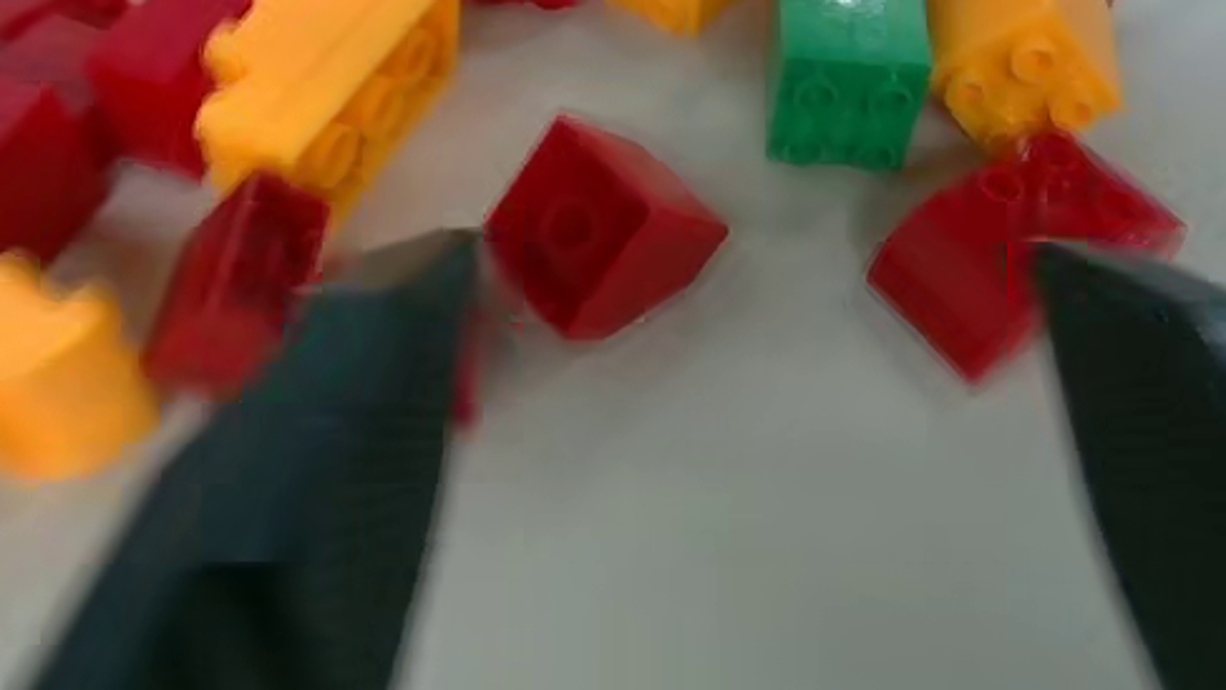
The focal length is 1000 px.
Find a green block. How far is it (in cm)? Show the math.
Position in the image: (849, 49)
Opposite edges: (774, 55), (930, 65)
Span in pixels = √((930 − 774)² + (65 − 55)²) = 156 px
Physical span ≈ 3.0 cm
Distance = focal length × physical span ÷ span in pixels = 1000 × 3.0 ÷ 156 = 19.2 cm
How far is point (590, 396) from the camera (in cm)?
18.1
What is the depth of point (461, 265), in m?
0.097
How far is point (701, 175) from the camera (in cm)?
21.6
